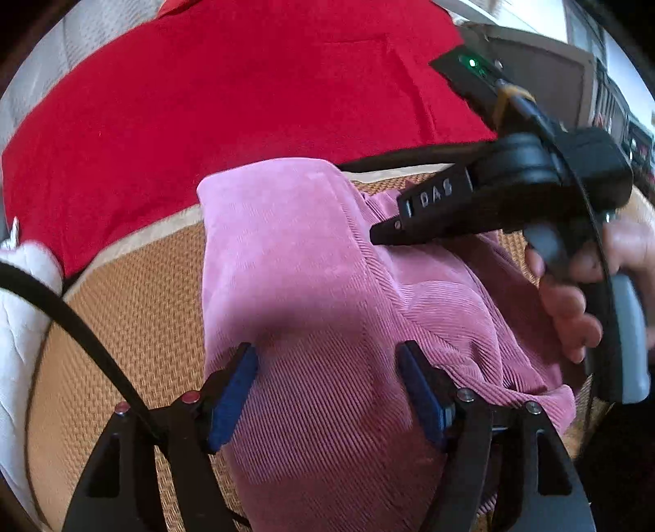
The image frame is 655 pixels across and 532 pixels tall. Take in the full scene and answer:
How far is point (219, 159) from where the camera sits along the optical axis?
0.307 m

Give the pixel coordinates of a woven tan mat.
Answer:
[135, 311]

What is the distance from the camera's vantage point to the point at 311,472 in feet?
0.271

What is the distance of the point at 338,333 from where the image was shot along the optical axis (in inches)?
4.65

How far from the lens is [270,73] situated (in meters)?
0.287

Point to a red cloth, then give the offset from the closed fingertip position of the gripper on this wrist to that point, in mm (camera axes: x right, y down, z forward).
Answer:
(245, 102), offset (-120, -303, 162)

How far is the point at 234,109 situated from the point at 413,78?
33.2cm

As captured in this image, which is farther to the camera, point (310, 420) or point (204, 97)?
point (204, 97)

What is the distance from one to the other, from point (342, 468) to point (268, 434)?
0.119 ft

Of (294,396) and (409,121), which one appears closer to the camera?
(294,396)

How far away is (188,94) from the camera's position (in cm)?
26.4

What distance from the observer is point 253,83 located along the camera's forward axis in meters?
0.286

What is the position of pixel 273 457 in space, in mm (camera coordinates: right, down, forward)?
(-23, 79, 88)

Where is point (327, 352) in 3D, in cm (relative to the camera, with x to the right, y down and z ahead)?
(0.1, 3.4, 11.4)

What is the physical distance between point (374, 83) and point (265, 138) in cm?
21.8

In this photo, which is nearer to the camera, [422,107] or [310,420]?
[310,420]

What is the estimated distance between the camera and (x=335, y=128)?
0.333 meters

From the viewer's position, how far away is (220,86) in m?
0.274

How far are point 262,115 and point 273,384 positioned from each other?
1.182 ft
